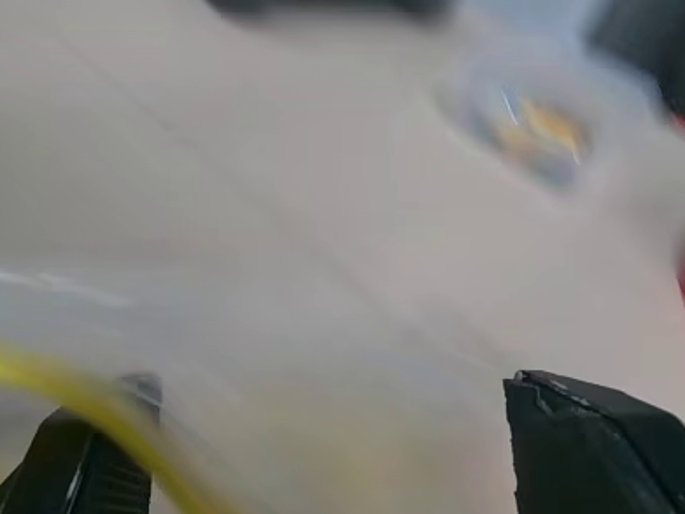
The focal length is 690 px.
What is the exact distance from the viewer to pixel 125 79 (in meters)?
0.33

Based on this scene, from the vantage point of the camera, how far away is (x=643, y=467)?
0.07 metres

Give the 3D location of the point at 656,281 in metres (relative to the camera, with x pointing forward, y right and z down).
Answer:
(0.369, 0.158, 0.014)

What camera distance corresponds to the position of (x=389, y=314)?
0.873ft

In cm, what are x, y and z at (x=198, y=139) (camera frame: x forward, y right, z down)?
(31.1, -6.5, -5.2)

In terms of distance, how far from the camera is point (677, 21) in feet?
2.84

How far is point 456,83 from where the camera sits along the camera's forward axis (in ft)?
1.53

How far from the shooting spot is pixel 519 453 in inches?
3.78

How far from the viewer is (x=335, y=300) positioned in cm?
26.2

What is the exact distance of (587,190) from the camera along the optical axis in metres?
0.41

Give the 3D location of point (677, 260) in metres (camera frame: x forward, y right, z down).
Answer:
(0.391, 0.178, 0.003)

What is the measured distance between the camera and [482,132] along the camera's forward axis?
1.361ft
